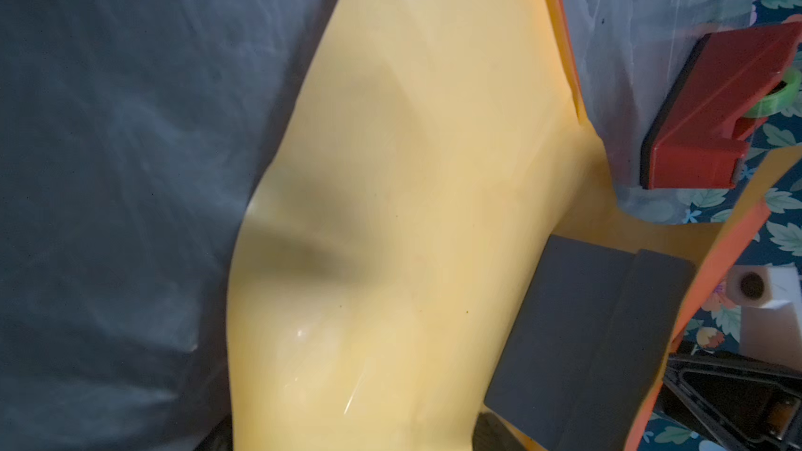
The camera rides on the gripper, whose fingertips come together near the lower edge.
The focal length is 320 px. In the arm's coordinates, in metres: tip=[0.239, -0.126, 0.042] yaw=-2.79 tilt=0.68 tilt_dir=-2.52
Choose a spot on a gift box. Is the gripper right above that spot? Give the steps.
Gift box: pixel (585, 357)
Spot straight below the gripper: (307, 378)
Error right in the image ≈ 0.164 m
Error up in the image ≈ -0.038 m (measured parallel to the ground, though from here the point appears above the landing spot)
Image right, in the arm's axes = (cos(yaw), sin(yaw)) = (cos(-2.79), sin(-2.79)) = (-0.939, -0.344)
Image up, in the arm's axes = (-sin(yaw), cos(yaw)) = (0.344, -0.939)
Move = error right × image right + error up × image up = 0.164 × (-0.939, -0.344) + (-0.038) × (0.344, -0.939) = (-0.167, -0.021) m
Goal = tip + move = (0.239, -0.126) + (-0.167, -0.021) = (0.072, -0.147) m
Length of the move = √((-0.167)² + (-0.021)²) = 0.168 m
Lined up (within 0.02 m)? 0.168 ≥ 0.02, so no
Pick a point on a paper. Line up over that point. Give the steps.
Paper: pixel (394, 211)
Spot straight below the gripper: (307, 378)
Error right in the image ≈ 0.036 m
Error up in the image ≈ 0.055 m
Image right, in the arm's axes = (cos(yaw), sin(yaw)) = (cos(-2.79), sin(-2.79)) = (-0.939, -0.344)
Image up, in the arm's axes = (-sin(yaw), cos(yaw)) = (0.344, -0.939)
Move = error right × image right + error up × image up = 0.036 × (-0.939, -0.344) + 0.055 × (0.344, -0.939) = (-0.015, -0.064) m
Goal = tip + move = (0.239, -0.126) + (-0.015, -0.064) = (0.224, -0.190) m
Length of the move = √((-0.015)² + (-0.064)²) = 0.066 m
Already lined up (within 0.02 m)? 0.066 ≥ 0.02, so no
